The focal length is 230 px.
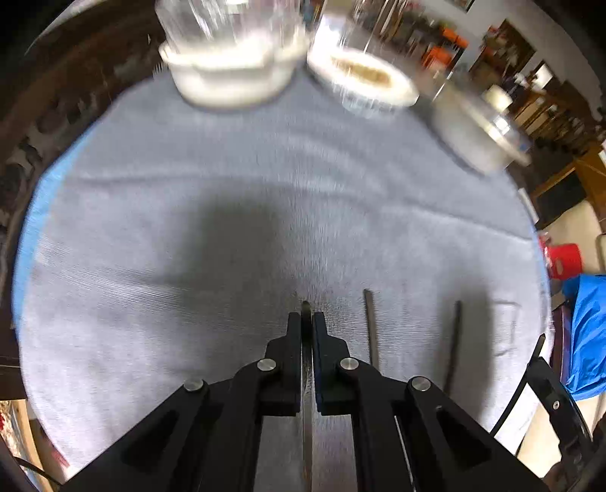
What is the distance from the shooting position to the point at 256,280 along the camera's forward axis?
0.17 metres

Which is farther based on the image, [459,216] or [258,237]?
[459,216]

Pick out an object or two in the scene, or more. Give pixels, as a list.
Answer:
- blue cloth [586, 333]

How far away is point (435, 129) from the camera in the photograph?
29.3 cm

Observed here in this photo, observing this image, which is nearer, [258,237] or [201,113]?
[258,237]

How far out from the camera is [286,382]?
0.07 metres

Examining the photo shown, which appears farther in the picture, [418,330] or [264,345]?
[418,330]

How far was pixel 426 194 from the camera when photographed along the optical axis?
0.808 feet

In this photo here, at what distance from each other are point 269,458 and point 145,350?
126 mm

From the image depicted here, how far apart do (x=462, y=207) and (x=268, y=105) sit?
0.950ft

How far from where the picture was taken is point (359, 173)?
232 millimetres

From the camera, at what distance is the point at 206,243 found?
0.17 metres

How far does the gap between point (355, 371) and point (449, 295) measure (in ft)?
0.62

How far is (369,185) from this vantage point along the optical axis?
22.9 cm

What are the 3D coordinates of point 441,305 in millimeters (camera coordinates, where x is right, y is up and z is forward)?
(139, -46, 199)

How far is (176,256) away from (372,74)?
431 millimetres

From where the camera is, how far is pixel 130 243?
15.9cm

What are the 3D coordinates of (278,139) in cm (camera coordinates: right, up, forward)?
(-2.6, 12.9, 22.6)
